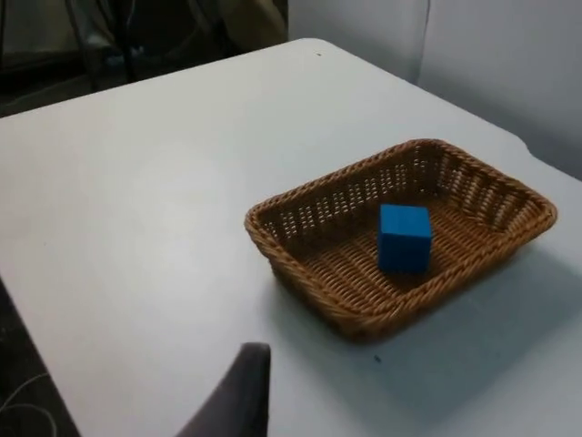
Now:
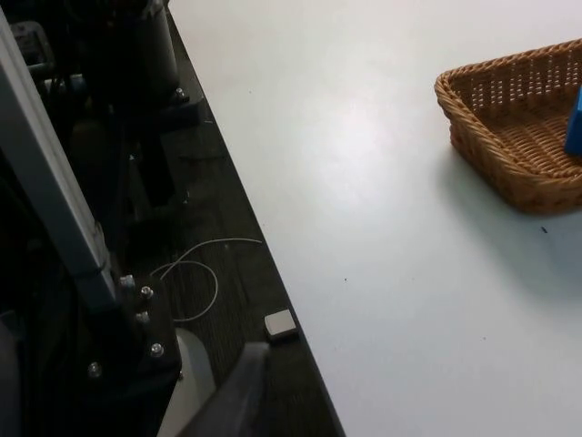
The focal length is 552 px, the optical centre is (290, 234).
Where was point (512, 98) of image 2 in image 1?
[322, 220]
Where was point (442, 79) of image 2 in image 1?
[251, 216]
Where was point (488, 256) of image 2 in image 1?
[329, 401]
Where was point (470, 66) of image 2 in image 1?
[276, 198]
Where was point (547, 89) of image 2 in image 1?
[353, 206]
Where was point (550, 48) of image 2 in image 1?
[347, 169]
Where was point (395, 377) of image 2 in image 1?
out of view
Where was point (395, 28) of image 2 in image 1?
[200, 152]
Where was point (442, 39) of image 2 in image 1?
[248, 160]
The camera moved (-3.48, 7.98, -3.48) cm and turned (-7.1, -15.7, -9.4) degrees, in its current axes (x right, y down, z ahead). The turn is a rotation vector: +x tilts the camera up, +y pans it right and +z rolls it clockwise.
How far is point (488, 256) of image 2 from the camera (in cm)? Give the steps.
Same point in image 1: (329, 401)
Lens distortion: small
Corrected for the turn = (329, 401) rotated by (7.1, 15.7, 9.4) degrees = (460, 352)
Parallax in y = 352 - 256 = 96 px
Pixels from centre = 352 - 234 = 118 px
Depth = (focal length * move down - pixels from centre * move ahead) / parallax = (552 * 7.98 - 118 * (-3.48)) / 96 = (4404.96 - (-410.64)) / 96 = 4815.6 / 96 = 50.2 cm
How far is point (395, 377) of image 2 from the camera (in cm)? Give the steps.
Same point in image 1: out of view, so can't triangulate
Estimated depth: about 42.8 cm
